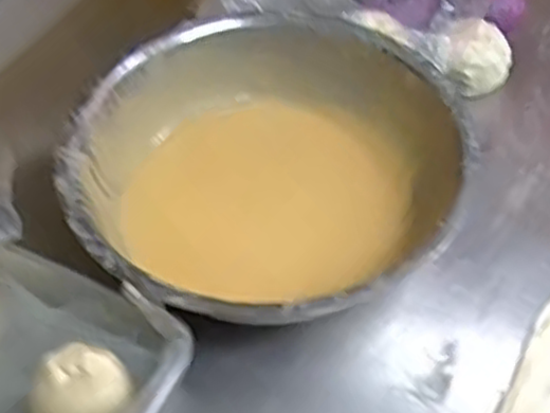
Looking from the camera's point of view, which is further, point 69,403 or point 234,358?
point 234,358

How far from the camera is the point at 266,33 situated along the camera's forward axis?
72.4 cm

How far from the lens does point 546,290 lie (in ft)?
2.111

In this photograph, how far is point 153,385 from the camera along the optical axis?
1.741 feet

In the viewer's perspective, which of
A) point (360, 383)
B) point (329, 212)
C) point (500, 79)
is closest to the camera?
point (360, 383)

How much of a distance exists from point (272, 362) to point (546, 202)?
0.291 m

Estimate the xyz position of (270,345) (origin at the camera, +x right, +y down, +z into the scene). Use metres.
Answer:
(-0.004, 0.112, 0.626)

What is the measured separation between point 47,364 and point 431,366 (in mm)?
284

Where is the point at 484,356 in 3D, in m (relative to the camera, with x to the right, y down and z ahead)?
(0.166, 0.118, 0.600)

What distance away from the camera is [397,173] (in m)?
0.700

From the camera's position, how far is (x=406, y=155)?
70.6 centimetres

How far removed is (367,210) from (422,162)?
6.5 cm

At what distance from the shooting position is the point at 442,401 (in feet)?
1.887

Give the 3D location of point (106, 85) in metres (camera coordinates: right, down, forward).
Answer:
(-0.143, -0.103, 0.675)

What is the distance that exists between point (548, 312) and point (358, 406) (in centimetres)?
17.3

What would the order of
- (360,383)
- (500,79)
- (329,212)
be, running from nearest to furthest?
1. (360,383)
2. (329,212)
3. (500,79)

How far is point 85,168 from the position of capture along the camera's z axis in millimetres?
634

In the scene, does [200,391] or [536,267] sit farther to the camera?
[536,267]

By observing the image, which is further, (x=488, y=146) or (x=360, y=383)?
(x=488, y=146)

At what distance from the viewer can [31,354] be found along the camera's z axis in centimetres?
59.5

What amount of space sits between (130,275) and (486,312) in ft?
0.950

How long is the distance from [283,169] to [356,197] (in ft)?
0.230

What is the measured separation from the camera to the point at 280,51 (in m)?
0.733
